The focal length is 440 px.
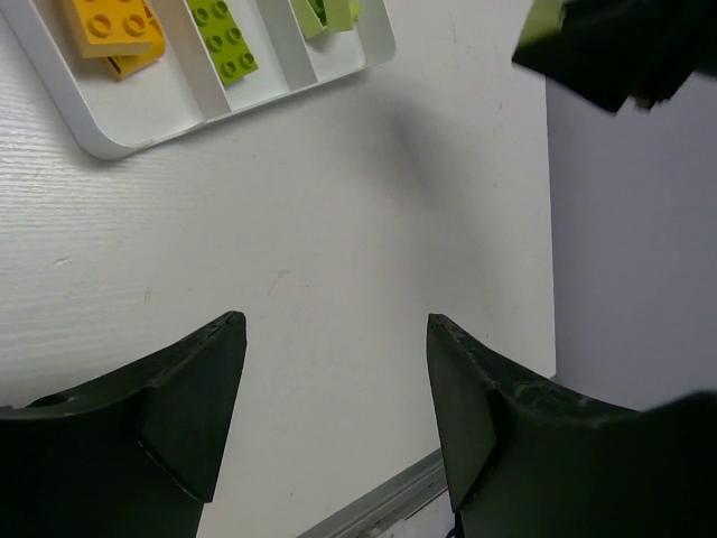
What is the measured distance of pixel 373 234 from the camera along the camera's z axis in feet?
1.338

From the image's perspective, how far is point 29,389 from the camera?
22.2cm

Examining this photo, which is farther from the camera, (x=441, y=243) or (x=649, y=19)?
(x=441, y=243)

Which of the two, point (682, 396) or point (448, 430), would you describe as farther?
point (682, 396)

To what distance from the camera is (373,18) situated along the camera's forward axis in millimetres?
373

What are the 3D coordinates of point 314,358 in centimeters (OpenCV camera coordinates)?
(-2.9, 6.9, 35.7)

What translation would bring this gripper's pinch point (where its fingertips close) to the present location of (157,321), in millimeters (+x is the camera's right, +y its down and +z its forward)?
(-112, 12, 118)

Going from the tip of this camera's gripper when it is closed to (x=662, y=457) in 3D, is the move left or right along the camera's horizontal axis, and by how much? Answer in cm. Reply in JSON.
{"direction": "right", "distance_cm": 3.5}

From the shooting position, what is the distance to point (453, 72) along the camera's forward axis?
506 millimetres

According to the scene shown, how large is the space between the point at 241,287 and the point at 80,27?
0.563 ft

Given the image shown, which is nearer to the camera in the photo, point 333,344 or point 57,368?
point 57,368

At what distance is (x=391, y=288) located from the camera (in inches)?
16.80

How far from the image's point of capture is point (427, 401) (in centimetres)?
46.9

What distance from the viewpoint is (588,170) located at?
722 millimetres

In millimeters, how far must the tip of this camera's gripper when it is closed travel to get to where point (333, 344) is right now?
227

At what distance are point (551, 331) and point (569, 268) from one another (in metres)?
0.120

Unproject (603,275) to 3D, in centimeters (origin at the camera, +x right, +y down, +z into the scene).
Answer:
(41.8, 0.3, 72.1)

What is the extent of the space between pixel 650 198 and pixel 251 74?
639 millimetres

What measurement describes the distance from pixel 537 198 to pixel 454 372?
25.10 inches

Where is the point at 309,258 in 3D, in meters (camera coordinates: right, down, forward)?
(-0.032, -0.012, 0.354)

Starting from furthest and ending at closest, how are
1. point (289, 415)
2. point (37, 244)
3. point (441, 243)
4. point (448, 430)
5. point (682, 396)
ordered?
point (682, 396) → point (441, 243) → point (289, 415) → point (37, 244) → point (448, 430)

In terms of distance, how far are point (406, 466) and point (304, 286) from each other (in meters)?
0.228

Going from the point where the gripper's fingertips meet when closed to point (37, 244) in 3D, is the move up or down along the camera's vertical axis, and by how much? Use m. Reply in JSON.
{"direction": "up", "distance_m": 0.031}

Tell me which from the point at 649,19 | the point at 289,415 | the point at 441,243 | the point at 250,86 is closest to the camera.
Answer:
the point at 649,19

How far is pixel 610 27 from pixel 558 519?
0.296m

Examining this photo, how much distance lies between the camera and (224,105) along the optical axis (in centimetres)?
26.8

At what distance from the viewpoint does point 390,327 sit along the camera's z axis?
0.425 meters
